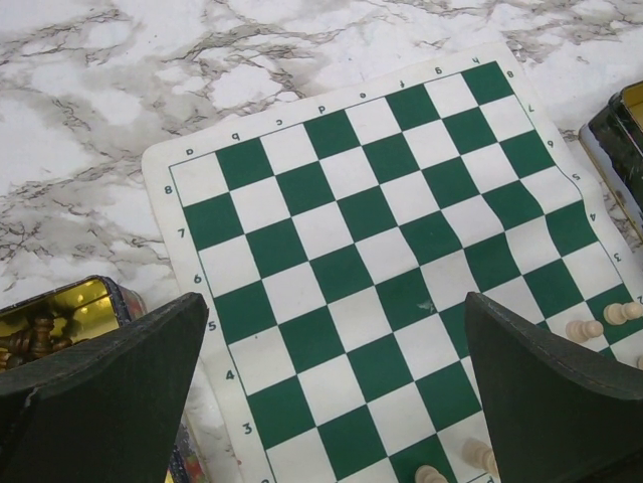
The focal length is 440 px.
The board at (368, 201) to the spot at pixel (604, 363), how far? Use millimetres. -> ~265 mm
